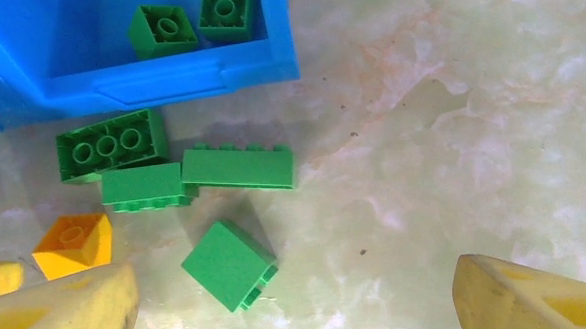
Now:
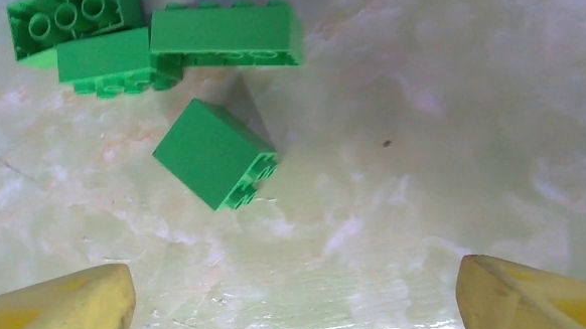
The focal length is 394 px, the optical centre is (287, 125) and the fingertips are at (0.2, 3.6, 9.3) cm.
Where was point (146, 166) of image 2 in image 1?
[165, 270]
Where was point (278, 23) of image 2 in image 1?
[284, 165]
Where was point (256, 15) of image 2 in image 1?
[267, 158]
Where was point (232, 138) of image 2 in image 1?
[247, 252]
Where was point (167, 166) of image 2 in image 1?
[192, 275]
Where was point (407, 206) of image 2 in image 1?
[380, 303]
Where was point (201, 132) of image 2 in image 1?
[222, 248]
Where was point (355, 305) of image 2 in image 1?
out of view
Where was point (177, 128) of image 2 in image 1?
[202, 244]
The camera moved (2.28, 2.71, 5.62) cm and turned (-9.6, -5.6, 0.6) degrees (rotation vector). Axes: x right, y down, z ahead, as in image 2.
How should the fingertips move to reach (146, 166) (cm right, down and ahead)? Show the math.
Match in image 1: (165, 270)
Lens distortion: small
With the camera's turn undone = (165, 270) rotated by (9.6, 5.6, -0.6) degrees = (212, 197)
Disparity in x = 212 - 146 = 66 px
Pixels from centre = 212 - 287 = -75 px
Depth = (focal length * move right - pixels from centre * move ahead) / disparity = (394 * 2.28 - (-75) * 5.62) / 66 = (898.32 - (-421.5)) / 66 = 1319.82 / 66 = 20.0 cm
Right of the camera = (x - centre x) * depth / focal length = (146 - 287) * 20.0 / 394 = -7.2 cm
Down from the camera = (y - centre y) * depth / focal length = (166 - 125) * 20.0 / 394 = 2.1 cm
From the fingertips = (right, down, depth) - fingertips = (-7.2, 2.1, 20.0) - (0.2, 3.6, 9.3) = (-7.4, -1.5, 10.7) cm
Between the fingers? no
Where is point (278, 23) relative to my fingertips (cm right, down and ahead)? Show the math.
Match in image 1: (284, 165)
Lens distortion: small
With the camera's turn undone = (284, 165) rotated by (9.6, 5.6, -0.6) degrees = (323, 99)
Disparity in y = 99 - 23 = 76 px
Pixels from centre = 99 - 125 = -26 px
Depth = (focal length * move down - pixels from centre * move ahead) / disparity = (394 * 2.71 - (-26) * 5.62) / 76 = (1067.74 - (-146.12)) / 76 = 1213.86 / 76 = 16.0 cm
Right of the camera = (x - centre x) * depth / focal length = (278 - 287) * 16.0 / 394 = -0.4 cm
Down from the camera = (y - centre y) * depth / focal length = (23 - 125) * 16.0 / 394 = -4.1 cm
From the fingertips = (right, down, depth) - fingertips = (-0.4, -4.1, 16.0) - (0.2, 3.6, 9.3) = (-0.6, -7.7, 6.7) cm
Between the fingers? no
